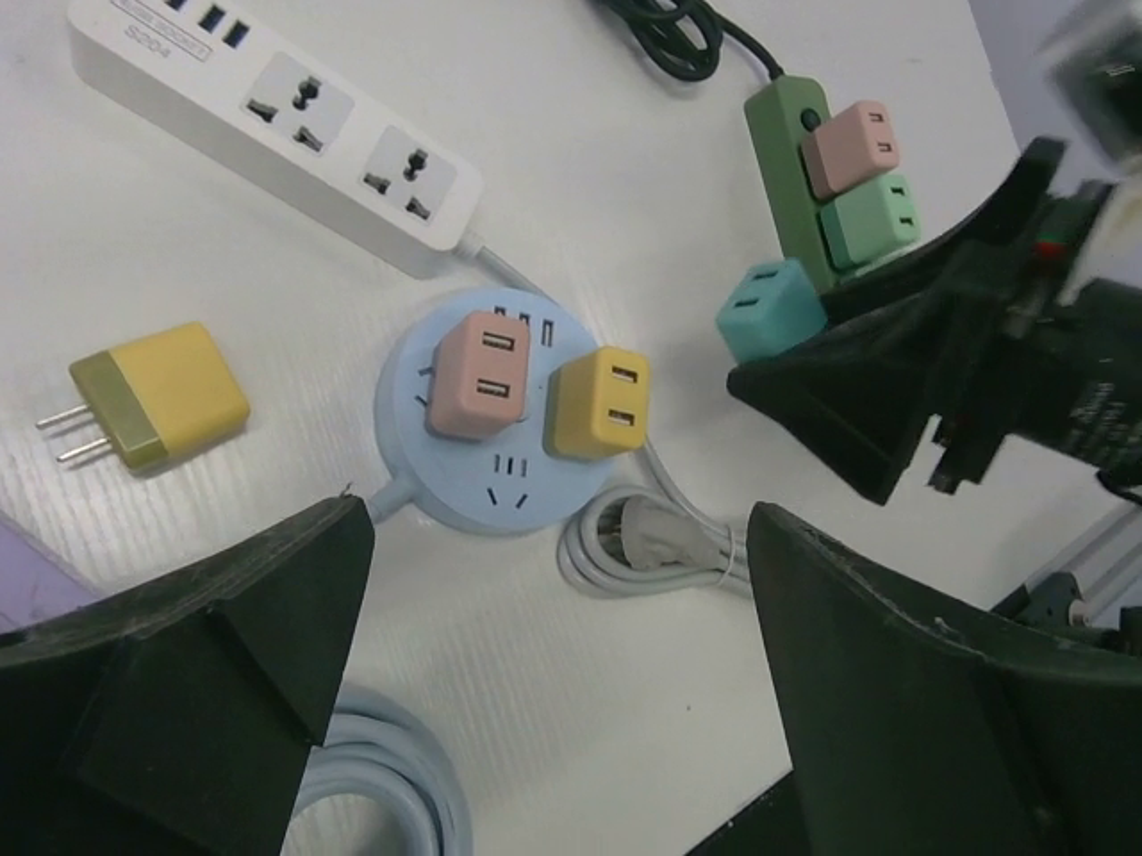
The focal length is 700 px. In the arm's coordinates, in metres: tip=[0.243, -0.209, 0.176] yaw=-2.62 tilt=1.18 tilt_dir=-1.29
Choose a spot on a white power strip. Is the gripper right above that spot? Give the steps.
White power strip: at (197, 66)
Going straight down, the gripper lands at: (375, 549)
Gap right in the image ≈ -0.088 m
Gap up in the image ≈ 0.174 m
Image right, in the arm's axes = (cos(yaw), sin(yaw)) = (cos(-2.62), sin(-2.62)) = (-0.867, -0.498)
Image up, in the arm's axes = (-sin(yaw), cos(yaw)) = (0.498, -0.867)
Move = gap right · image right + gap up · image up = -0.088 · (-0.867, -0.498) + 0.174 · (0.498, -0.867) = (0.163, -0.107) m
Goal = tip + move = (0.243, -0.209) + (0.163, -0.107) = (0.406, -0.316) m
Distance to move = √(0.163² + (-0.107)²) = 0.195 m
Lined up (within 0.02 m)? 0.195 ≥ 0.02, so no
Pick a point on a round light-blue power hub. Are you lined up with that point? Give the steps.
Round light-blue power hub: at (502, 485)
Going straight down, the gripper lands at: (375, 549)
Gap right in the image ≈ 0.044 m
Gap up in the image ≈ 0.027 m
Image right, in the arm's axes = (cos(yaw), sin(yaw)) = (cos(-2.62), sin(-2.62)) = (-0.867, -0.498)
Image up, in the arm's axes = (-sin(yaw), cos(yaw)) = (0.498, -0.867)
Move = gap right · image right + gap up · image up = 0.044 · (-0.867, -0.498) + 0.027 · (0.498, -0.867) = (-0.025, -0.045) m
Goal = tip + move = (0.243, -0.209) + (-0.025, -0.045) = (0.218, -0.254) m
Distance to move = √((-0.025)² + (-0.045)²) = 0.051 m
Lined up (within 0.02 m)? 0.051 ≥ 0.02, so no
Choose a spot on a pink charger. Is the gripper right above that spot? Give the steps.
Pink charger: at (850, 150)
Going straight down, the gripper lands at: (375, 549)
Gap right in the image ≈ 0.233 m
Gap up in the image ≈ 0.229 m
Image right, in the arm's axes = (cos(yaw), sin(yaw)) = (cos(-2.62), sin(-2.62)) = (-0.867, -0.498)
Image up, in the arm's axes = (-sin(yaw), cos(yaw)) = (0.498, -0.867)
Move = gap right · image right + gap up · image up = 0.233 · (-0.867, -0.498) + 0.229 · (0.498, -0.867) = (-0.088, -0.315) m
Goal = tip + move = (0.243, -0.209) + (-0.088, -0.315) = (0.155, -0.524) m
Distance to move = √((-0.088)² + (-0.315)²) = 0.327 m
Lined up (within 0.02 m)? 0.327 ≥ 0.02, so no
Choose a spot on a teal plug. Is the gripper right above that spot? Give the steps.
Teal plug: at (771, 312)
Going straight down, the gripper lands at: (375, 549)
Gap right in the image ≈ 0.122 m
Gap up in the image ≈ 0.091 m
Image right, in the arm's axes = (cos(yaw), sin(yaw)) = (cos(-2.62), sin(-2.62)) = (-0.867, -0.498)
Image up, in the arm's axes = (-sin(yaw), cos(yaw)) = (0.498, -0.867)
Move = gap right · image right + gap up · image up = 0.122 · (-0.867, -0.498) + 0.091 · (0.498, -0.867) = (-0.060, -0.140) m
Goal = tip + move = (0.243, -0.209) + (-0.060, -0.140) = (0.183, -0.349) m
Distance to move = √((-0.060)² + (-0.140)²) = 0.152 m
Lined up (within 0.02 m)? 0.152 ≥ 0.02, so no
